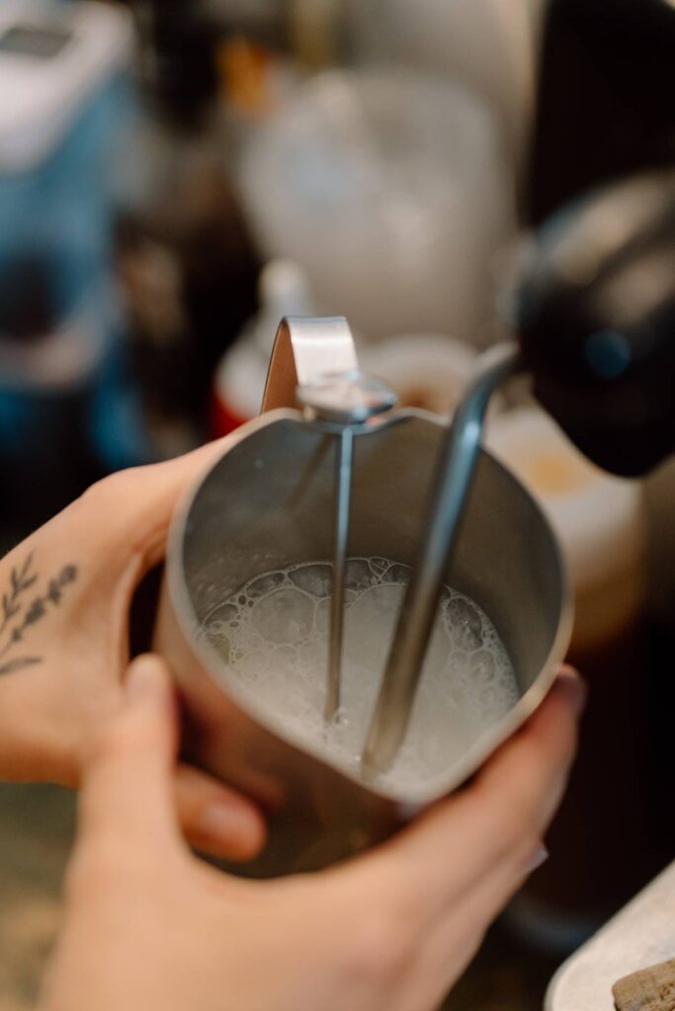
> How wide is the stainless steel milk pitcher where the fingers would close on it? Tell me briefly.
Best guess: 91 millimeters.
